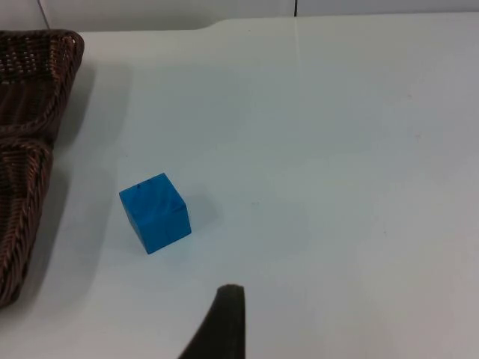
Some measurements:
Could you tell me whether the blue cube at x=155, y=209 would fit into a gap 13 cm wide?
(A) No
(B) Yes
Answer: (B) Yes
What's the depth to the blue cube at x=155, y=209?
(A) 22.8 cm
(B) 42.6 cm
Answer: (B) 42.6 cm
